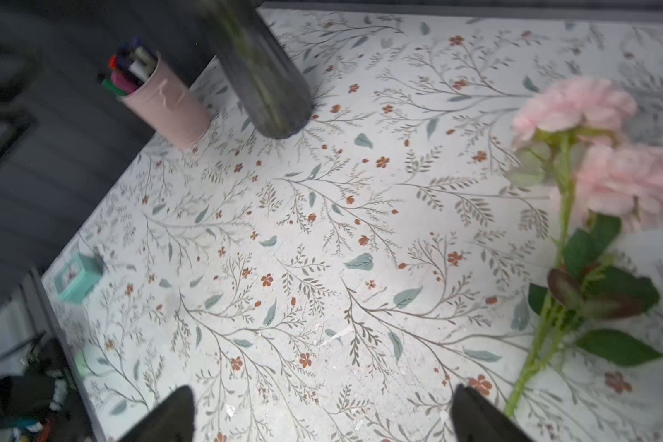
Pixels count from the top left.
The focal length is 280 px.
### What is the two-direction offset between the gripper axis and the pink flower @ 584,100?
Right by 194 mm; up by 84 mm.

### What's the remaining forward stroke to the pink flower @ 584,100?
175 mm.

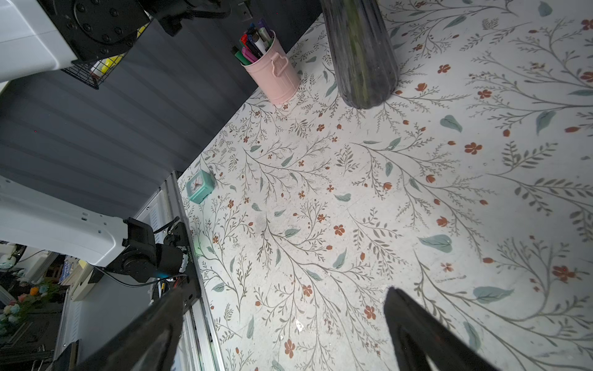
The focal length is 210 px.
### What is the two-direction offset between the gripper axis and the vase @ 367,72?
Right by 121 mm; up by 85 mm.

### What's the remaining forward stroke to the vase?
296 mm.

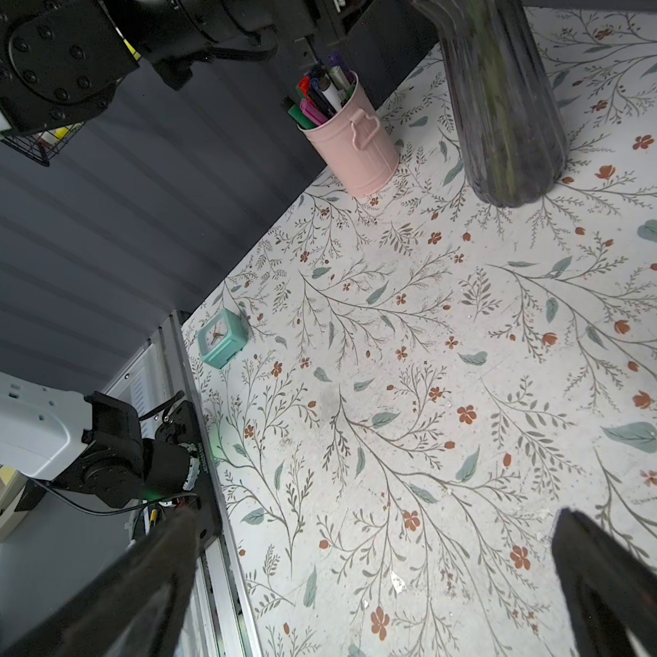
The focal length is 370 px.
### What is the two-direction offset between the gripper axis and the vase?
Right by 102 mm; up by 100 mm.

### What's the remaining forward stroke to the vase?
292 mm.

